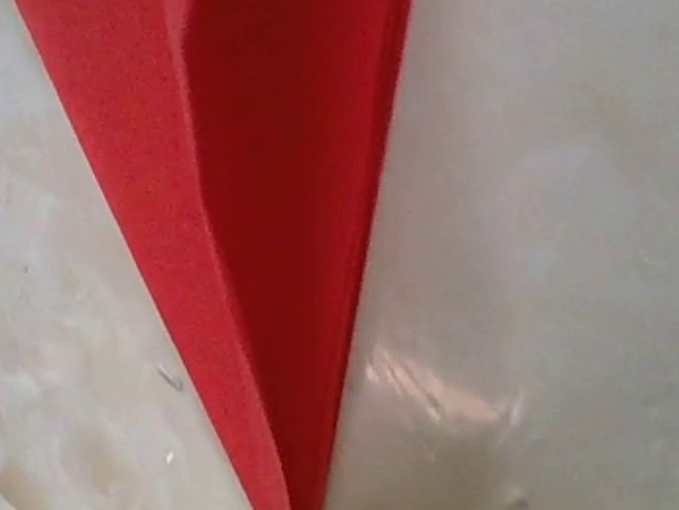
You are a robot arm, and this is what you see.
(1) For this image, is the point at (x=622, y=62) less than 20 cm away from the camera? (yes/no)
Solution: Yes
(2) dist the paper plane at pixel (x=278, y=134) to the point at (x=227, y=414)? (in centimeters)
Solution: ~3.5 cm
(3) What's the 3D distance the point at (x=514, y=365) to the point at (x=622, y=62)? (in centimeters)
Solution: ~2.7 cm
